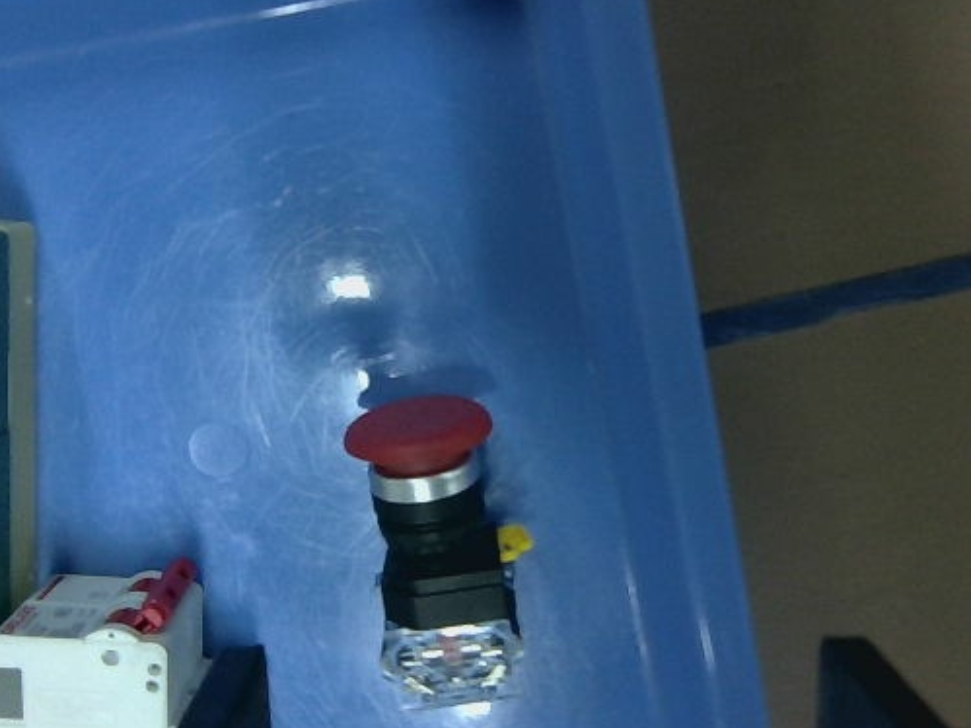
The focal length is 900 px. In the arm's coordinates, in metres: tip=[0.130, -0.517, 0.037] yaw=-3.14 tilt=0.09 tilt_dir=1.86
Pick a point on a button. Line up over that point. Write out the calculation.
Button: at (432, 540)
Where the gripper would land: (514, 542)
Gap right in the picture: about -0.019 m
Gap up in the picture: about 0.006 m
Picture right, in the arm's axes = (cos(yaw), sin(yaw)) = (cos(-3.14), sin(-3.14)) = (-1.000, -0.002)
Picture up, in the arm's axes = (-sin(yaw), cos(yaw)) = (0.002, -1.000)
Move = gap right * picture right + gap up * picture up = -0.019 * (-1.000, -0.002) + 0.006 * (0.002, -1.000) = (0.019, -0.006) m
Target = tip + move = (0.130, -0.517) + (0.019, -0.006) = (0.149, -0.523) m
Length of the move = sqrt(0.019^2 + (-0.006)^2) = 0.01992 m
Lined up before the move (within 0.02 m)? 0.01992 < 0.02, so yes
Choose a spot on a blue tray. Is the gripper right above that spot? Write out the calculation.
Blue tray: at (323, 158)
Where the gripper would land: (514, 542)
Gap right in the picture: about -0.042 m
Gap up in the picture: about 0.088 m
Picture right, in the arm's axes = (cos(yaw), sin(yaw)) = (cos(-3.14), sin(-3.14)) = (-1.000, -0.002)
Picture up, in the arm's axes = (-sin(yaw), cos(yaw)) = (0.002, -1.000)
Move = gap right * picture right + gap up * picture up = -0.042 * (-1.000, -0.002) + 0.088 * (0.002, -1.000) = (0.042, -0.088) m
Target = tip + move = (0.130, -0.517) + (0.042, -0.088) = (0.172, -0.605) m
Length of the move = sqrt(0.042^2 + (-0.088)^2) = 0.098 m
Lined up (within 0.02 m)? 0.098 >= 0.02, so no
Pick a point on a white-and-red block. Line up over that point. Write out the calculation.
White-and-red block: at (72, 672)
Where the gripper would land: (514, 542)
Gap right in the picture: about -0.096 m
Gap up in the picture: about -0.020 m
Picture right, in the arm's axes = (cos(yaw), sin(yaw)) = (cos(-3.14), sin(-3.14)) = (-1.000, -0.002)
Picture up, in the arm's axes = (-sin(yaw), cos(yaw)) = (0.002, -1.000)
Move = gap right * picture right + gap up * picture up = -0.096 * (-1.000, -0.002) + (-0.020) * (0.002, -1.000) = (0.096, 0.020) m
Target = tip + move = (0.130, -0.517) + (0.096, 0.020) = (0.226, -0.497) m
Length of the move = sqrt(0.096^2 + 0.020^2) = 0.098 m
Lined up before the move (within 0.02 m)? 0.098 >= 0.02, so no
